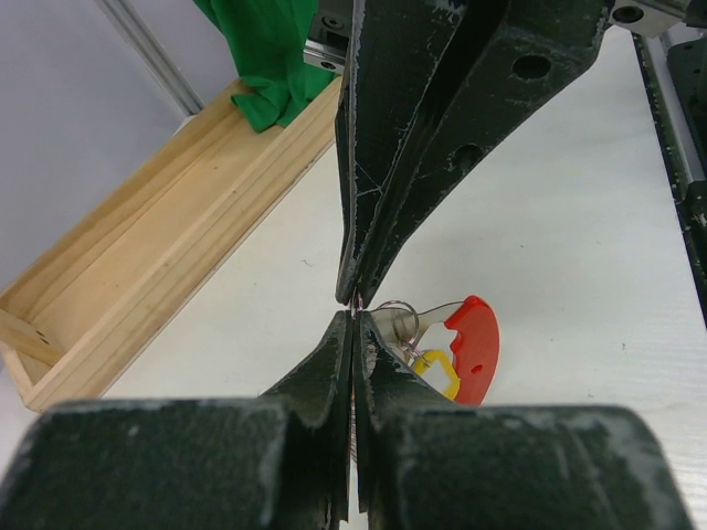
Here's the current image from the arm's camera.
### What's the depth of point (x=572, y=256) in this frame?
31.8 centimetres.

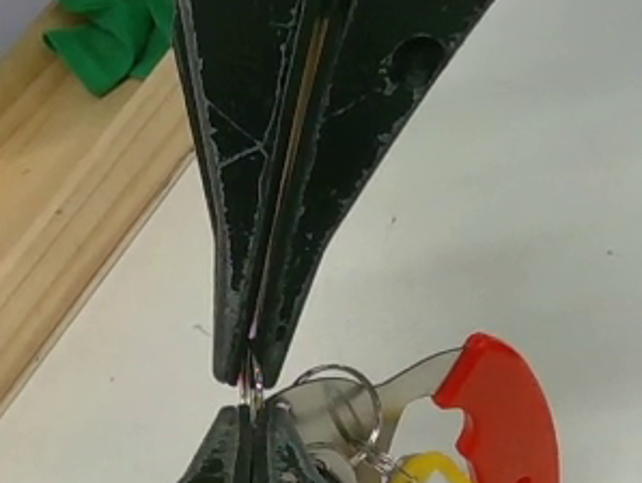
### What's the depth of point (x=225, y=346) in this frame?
15.9 centimetres.

